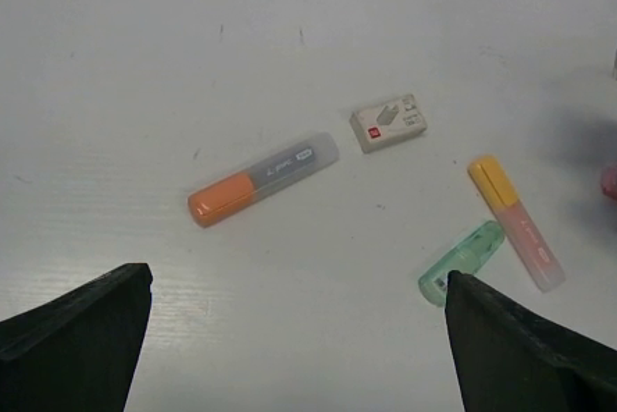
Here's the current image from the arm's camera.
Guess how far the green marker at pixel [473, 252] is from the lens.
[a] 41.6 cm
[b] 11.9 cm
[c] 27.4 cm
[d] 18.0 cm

a

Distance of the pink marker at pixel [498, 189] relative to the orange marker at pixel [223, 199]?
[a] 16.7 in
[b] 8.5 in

b

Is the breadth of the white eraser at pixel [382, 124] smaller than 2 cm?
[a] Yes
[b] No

b

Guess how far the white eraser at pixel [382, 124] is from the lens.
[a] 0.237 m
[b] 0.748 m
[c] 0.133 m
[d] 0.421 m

d

